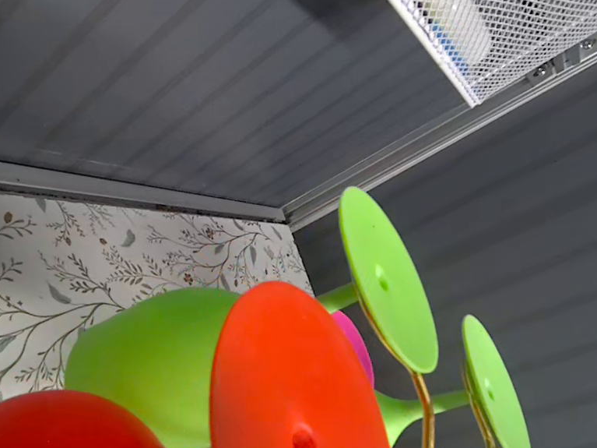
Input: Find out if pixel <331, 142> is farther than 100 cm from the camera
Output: Nope
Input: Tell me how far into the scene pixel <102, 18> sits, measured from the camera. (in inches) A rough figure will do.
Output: About 15 in from the camera.
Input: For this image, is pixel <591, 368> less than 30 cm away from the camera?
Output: Nope
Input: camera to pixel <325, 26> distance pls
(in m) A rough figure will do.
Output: Close to 0.50 m.
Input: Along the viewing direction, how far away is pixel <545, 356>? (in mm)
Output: 785 mm, roughly.
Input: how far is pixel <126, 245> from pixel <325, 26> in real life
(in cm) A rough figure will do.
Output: Somewhere around 29 cm.
